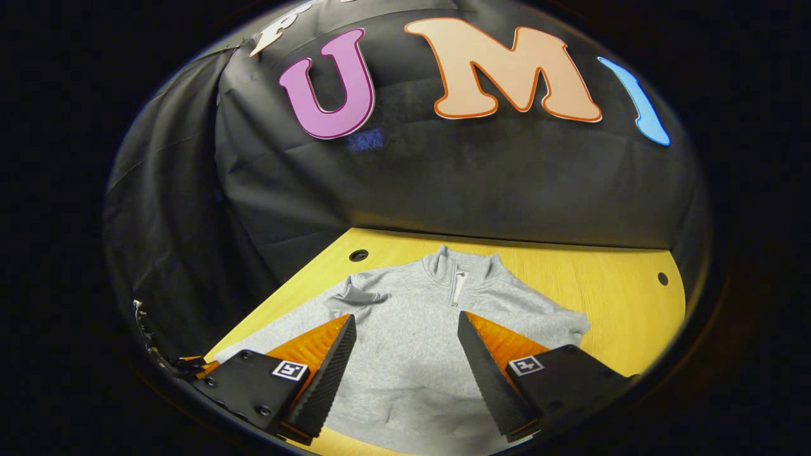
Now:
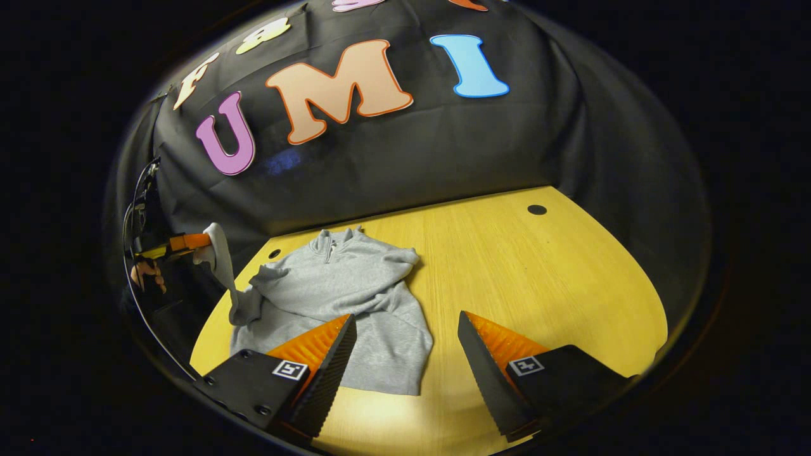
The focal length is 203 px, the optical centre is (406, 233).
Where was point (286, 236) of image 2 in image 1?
[374, 232]
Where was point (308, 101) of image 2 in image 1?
[474, 66]
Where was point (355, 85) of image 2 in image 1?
[540, 70]
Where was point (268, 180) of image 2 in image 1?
[377, 156]
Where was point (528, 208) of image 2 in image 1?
[658, 275]
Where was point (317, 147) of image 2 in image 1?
[471, 132]
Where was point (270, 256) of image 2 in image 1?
[352, 256]
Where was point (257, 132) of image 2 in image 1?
[380, 87]
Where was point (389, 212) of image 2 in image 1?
[532, 242]
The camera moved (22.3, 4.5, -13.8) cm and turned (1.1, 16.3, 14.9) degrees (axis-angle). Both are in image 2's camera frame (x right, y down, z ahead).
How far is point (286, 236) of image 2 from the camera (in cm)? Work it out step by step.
Same point in image 1: (374, 232)
Lens distortion: too large to triangulate
Depth ≈ 73.4 cm
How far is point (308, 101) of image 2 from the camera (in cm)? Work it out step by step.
Same point in image 1: (474, 66)
Lens distortion: too large to triangulate
Depth ≈ 38.7 cm
